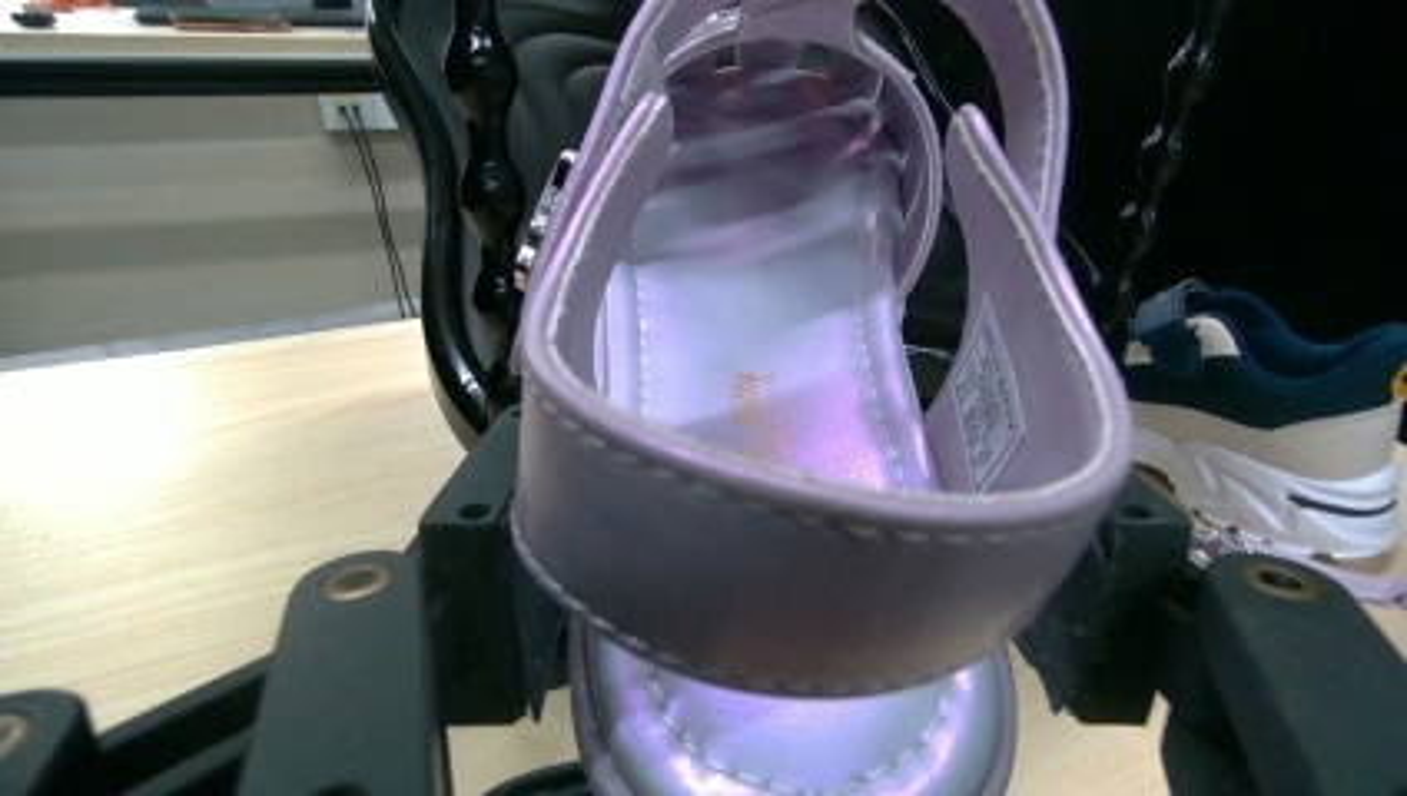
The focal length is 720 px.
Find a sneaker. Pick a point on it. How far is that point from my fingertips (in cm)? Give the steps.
Where the fingertips would meet: pixel (765, 446), depth ≈ 11.4 cm
Sneaker: pixel (1269, 409), depth ≈ 32.1 cm
Ahead = object depth - fingertip depth = 32.1 - 11.4 = 20.7 cm
Right of the fingertips ≈ 24.4 cm
Down from the fingertips ≈ -0.3 cm
Total distance = √(ahead² + right² + down²) = √(20.7² + 24.4² + (-0.3)²) = 32.0 cm
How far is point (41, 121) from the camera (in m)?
1.104
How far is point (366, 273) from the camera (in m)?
1.389
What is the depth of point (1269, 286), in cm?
32.7
